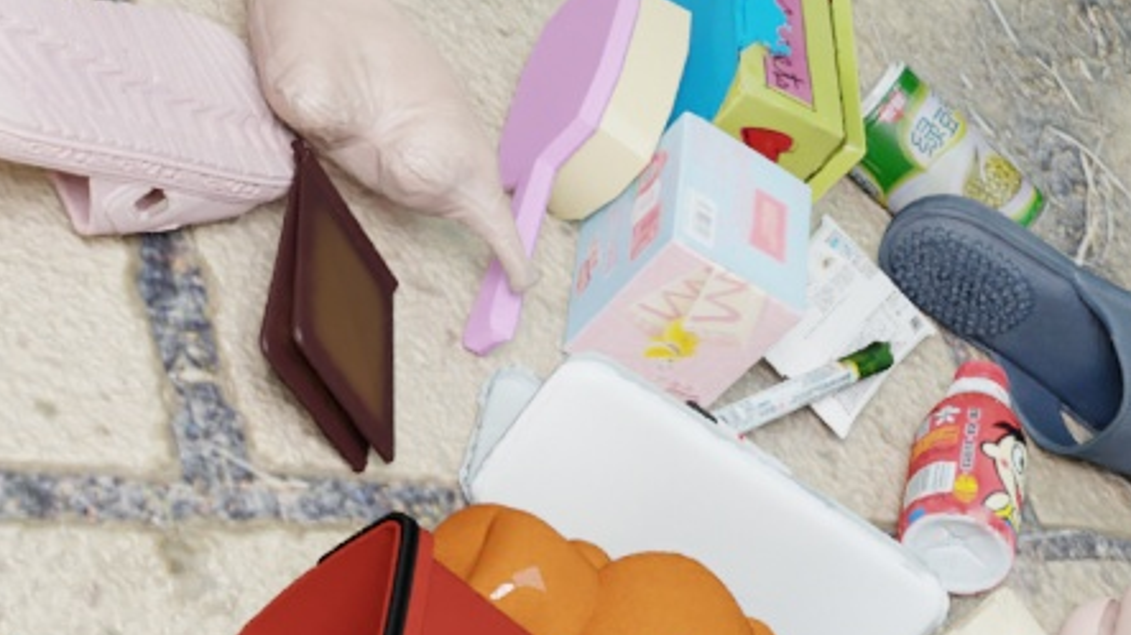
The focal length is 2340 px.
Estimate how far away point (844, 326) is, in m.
1.214
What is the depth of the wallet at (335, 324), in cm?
98.1
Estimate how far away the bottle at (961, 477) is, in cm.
120.1
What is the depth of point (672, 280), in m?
1.075
